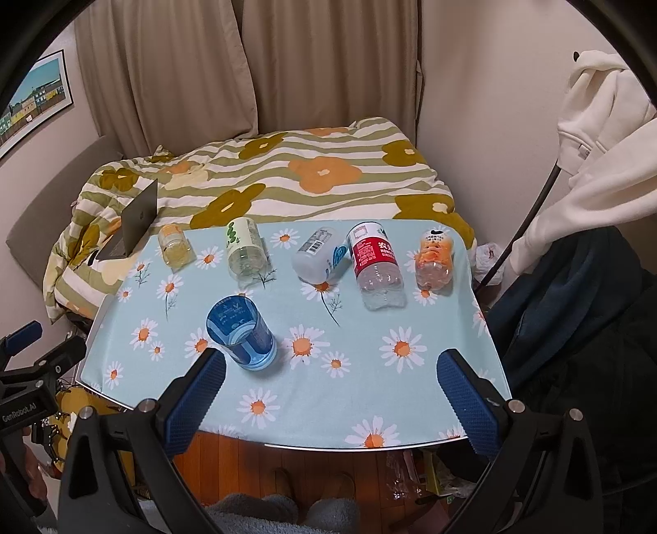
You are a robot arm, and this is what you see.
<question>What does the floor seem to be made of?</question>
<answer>It looks like reddish-brown wood.</answer>
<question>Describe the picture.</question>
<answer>Two robot grippers reach toward a small table with a daisy-print cover, holding several plastic bottles and a blue cup, in a bedroom with a flowery bed behind it.</answer>
<question>For a two-finger grasp, how wide is the green-label bottle at (245, 253)?</question>
<answer>61 mm</answer>
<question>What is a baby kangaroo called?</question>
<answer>A joey</answer>
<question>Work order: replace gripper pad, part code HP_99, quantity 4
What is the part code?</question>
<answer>HP_99</answer>
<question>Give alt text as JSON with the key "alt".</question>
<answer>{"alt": "Robot grippers in front of a daisy-patterned table with bottles and a blue cup, beside a bed"}</answer>
